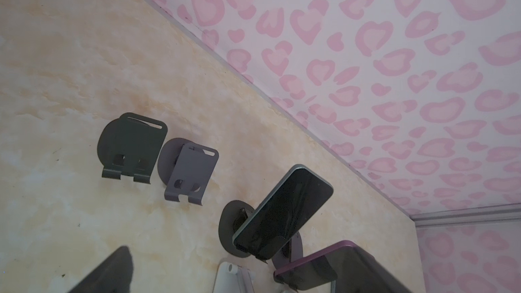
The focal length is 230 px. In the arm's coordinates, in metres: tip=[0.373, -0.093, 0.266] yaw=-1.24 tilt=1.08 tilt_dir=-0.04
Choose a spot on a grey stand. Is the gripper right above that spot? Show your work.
Grey stand: at (186, 159)
Going straight down, the gripper lands at: (118, 262)
Gap right in the picture ≈ 0.052 m
Gap up in the picture ≈ 0.120 m
Picture right, in the arm's axes = (cos(yaw), sin(yaw)) = (cos(-1.24), sin(-1.24)) = (0.325, -0.946)
Picture up, in the arm's axes = (-sin(yaw), cos(yaw)) = (0.946, 0.325)
Move = gap right * picture right + gap up * picture up = 0.052 * (0.325, -0.946) + 0.120 * (0.946, 0.325) = (0.130, -0.010) m
Goal = tip + move = (0.373, -0.093) + (0.130, -0.010) = (0.503, -0.103) m
Distance to move = sqrt(0.130^2 + (-0.010)^2) = 0.130 m
Lined up (within 0.02 m)? 0.130 >= 0.02, so no
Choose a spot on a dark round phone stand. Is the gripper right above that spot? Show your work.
Dark round phone stand: at (237, 209)
Going straight down, the gripper lands at: (118, 262)
Gap right in the picture ≈ 0.175 m
Gap up in the picture ≈ 0.074 m
Picture right, in the arm's axes = (cos(yaw), sin(yaw)) = (cos(-1.24), sin(-1.24)) = (0.325, -0.946)
Picture up, in the arm's axes = (-sin(yaw), cos(yaw)) = (0.946, 0.325)
Move = gap right * picture right + gap up * picture up = 0.175 * (0.325, -0.946) + 0.074 * (0.946, 0.325) = (0.127, -0.141) m
Goal = tip + move = (0.373, -0.093) + (0.127, -0.141) = (0.500, -0.234) m
Distance to move = sqrt(0.127^2 + (-0.141)^2) = 0.190 m
Lined up (within 0.02 m)? 0.190 >= 0.02, so no
